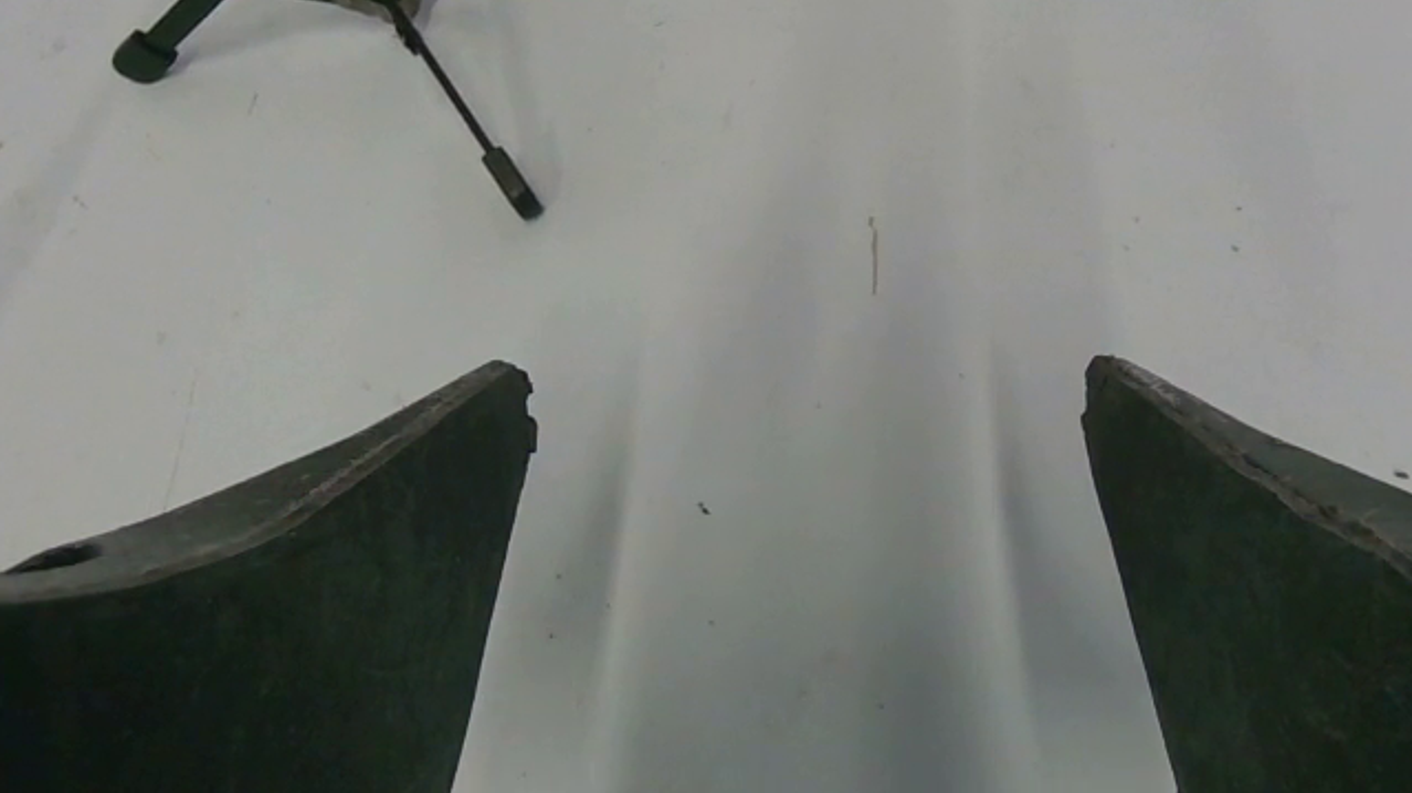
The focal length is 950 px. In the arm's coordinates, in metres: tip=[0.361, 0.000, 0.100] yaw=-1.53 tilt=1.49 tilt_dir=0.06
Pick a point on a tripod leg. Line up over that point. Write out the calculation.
Tripod leg: at (146, 56)
Spot straight below the gripper: (873, 558)
Offset right in the image ~ -0.260 m
Offset up in the image ~ 0.192 m
Image right, in the arm's axes = (cos(yaw), sin(yaw)) = (cos(-1.53), sin(-1.53)) = (0.041, -0.999)
Image up, in the arm's axes = (-sin(yaw), cos(yaw)) = (0.999, 0.041)
Move = offset right * image right + offset up * image up = -0.260 * (0.041, -0.999) + 0.192 * (0.999, 0.041) = (0.181, 0.268) m
New position = tip + move = (0.361, 0.000) + (0.181, 0.268) = (0.542, 0.268) m
Length of the move = sqrt(0.181**2 + 0.268**2) = 0.323 m
Lined up before the move (within 0.02 m)? 0.323 >= 0.02, so no
